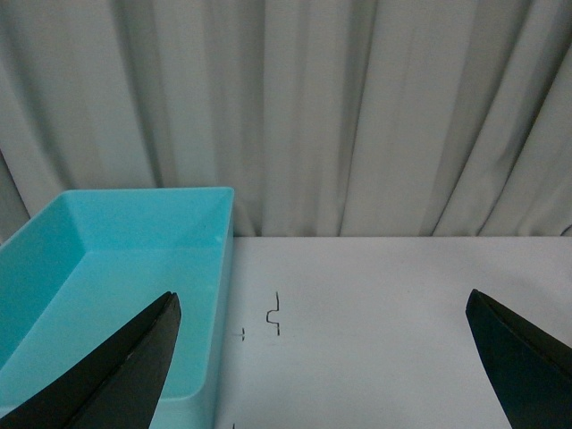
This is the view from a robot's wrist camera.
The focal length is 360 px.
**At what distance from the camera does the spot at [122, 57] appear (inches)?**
16.3

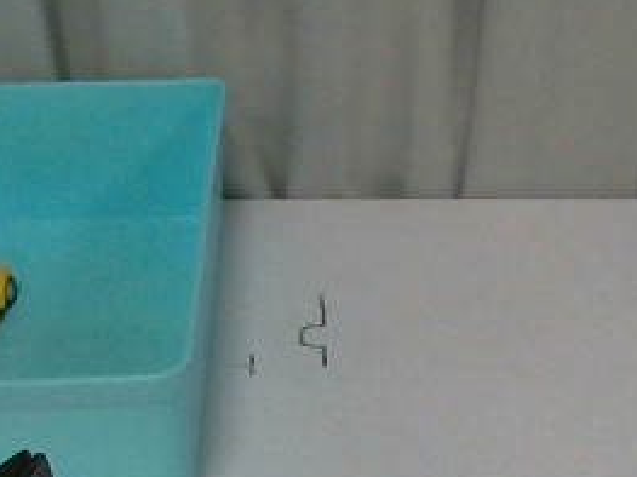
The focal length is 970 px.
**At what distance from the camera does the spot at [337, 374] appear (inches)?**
20.8

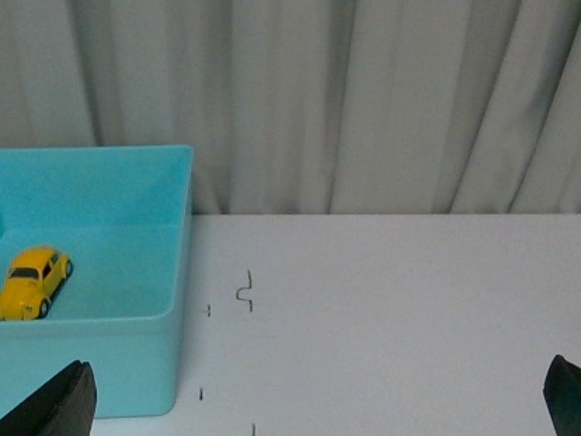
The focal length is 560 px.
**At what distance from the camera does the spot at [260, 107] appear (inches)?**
23.2

